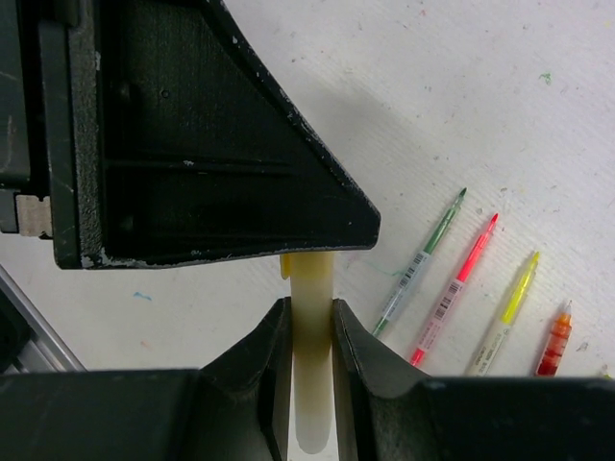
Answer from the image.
In camera coordinates, the spot at column 482, row 76 has a depth of two hundred twenty-eight millimetres.
The distance separating the spot at column 533, row 126 and the pale pen barrel at pixel column 312, row 383 is roughly one hundred ninety-six millimetres.
The camera's distance to the pale pen barrel at pixel column 312, row 383 comes out to one hundred thirty-five millimetres.
Measured from the camera, the spot at column 425, row 261 is two hundred thirty millimetres away.
The estimated depth of the spot at column 315, row 108 from the camera is two hundred fifty-five millimetres.
